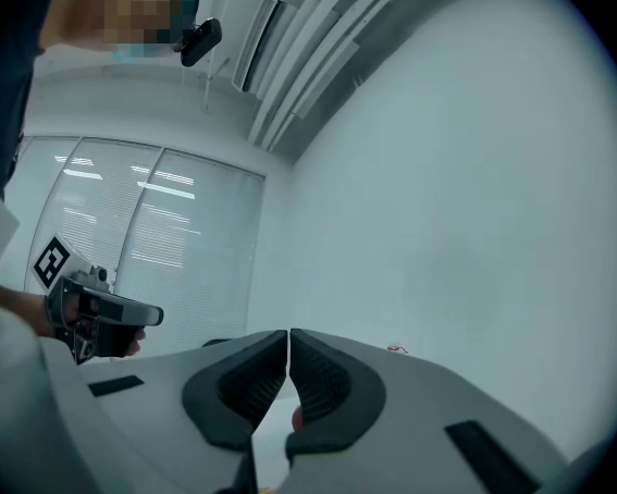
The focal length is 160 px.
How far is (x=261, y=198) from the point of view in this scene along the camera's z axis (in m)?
1.92

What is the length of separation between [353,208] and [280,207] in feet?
3.96

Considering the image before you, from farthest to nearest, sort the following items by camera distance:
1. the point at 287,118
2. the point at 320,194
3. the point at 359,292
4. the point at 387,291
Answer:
the point at 287,118 → the point at 320,194 → the point at 359,292 → the point at 387,291

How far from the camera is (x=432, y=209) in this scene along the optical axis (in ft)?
1.81

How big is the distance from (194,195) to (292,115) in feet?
4.73

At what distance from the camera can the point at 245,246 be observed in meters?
1.66

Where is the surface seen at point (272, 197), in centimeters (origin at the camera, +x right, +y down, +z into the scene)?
(-43.9, -61.7, 195.7)

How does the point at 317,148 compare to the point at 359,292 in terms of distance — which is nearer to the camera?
the point at 359,292

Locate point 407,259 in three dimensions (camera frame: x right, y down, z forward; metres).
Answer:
(0.391, 0.048, 0.603)

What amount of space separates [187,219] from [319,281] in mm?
1446

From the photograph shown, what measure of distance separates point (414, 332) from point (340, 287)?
441mm

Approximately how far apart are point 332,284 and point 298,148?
92.63 inches

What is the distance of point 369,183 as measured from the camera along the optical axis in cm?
88.5

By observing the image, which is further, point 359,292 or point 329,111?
point 329,111

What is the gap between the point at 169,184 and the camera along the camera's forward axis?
1371mm

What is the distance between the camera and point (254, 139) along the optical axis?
195.6cm

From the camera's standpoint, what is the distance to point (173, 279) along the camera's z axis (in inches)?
47.75

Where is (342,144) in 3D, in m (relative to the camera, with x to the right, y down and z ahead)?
(0.292, -0.852, 1.239)

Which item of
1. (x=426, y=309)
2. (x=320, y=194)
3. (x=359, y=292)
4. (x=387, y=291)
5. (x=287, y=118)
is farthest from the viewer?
(x=287, y=118)

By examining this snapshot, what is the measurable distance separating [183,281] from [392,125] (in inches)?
78.91

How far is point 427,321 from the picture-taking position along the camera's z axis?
1.551ft

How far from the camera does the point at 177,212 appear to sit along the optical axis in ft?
4.52

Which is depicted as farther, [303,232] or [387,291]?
[303,232]
